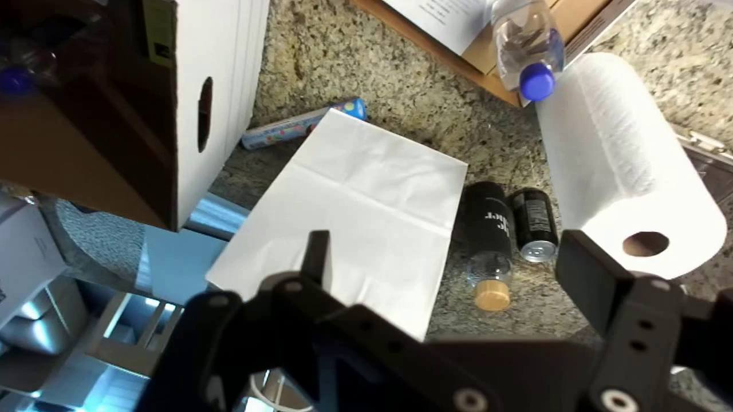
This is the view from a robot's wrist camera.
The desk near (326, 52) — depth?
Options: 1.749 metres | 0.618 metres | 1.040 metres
0.618 metres

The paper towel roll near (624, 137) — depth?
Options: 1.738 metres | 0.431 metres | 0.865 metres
0.431 metres

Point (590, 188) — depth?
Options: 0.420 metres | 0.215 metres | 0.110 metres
0.420 metres

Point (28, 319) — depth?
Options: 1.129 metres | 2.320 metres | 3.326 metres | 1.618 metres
1.129 metres

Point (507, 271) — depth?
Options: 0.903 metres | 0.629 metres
0.629 metres

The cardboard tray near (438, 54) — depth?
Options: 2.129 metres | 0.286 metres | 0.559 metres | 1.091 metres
0.559 metres

